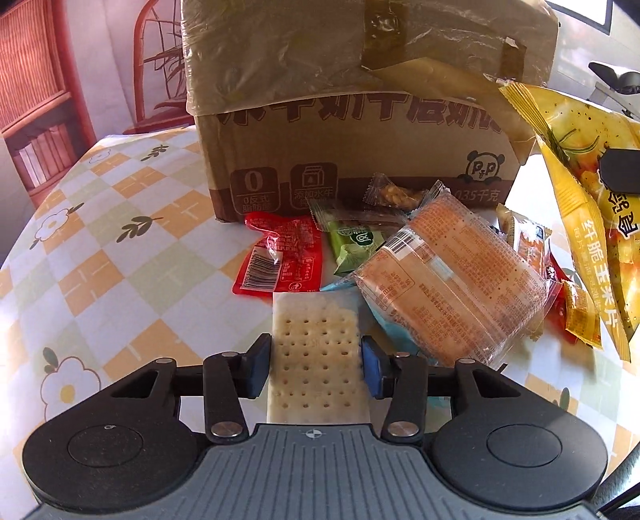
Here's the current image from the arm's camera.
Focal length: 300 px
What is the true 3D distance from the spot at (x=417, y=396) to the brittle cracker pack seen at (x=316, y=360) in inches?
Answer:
2.6
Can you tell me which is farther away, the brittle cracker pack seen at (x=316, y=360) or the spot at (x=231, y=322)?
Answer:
spot at (x=231, y=322)
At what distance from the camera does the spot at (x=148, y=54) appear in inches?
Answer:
16.7
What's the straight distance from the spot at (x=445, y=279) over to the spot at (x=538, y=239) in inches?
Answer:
5.5
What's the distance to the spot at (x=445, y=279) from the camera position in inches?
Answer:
5.3
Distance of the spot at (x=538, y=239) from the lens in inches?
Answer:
7.7
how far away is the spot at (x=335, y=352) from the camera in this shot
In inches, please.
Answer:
5.3
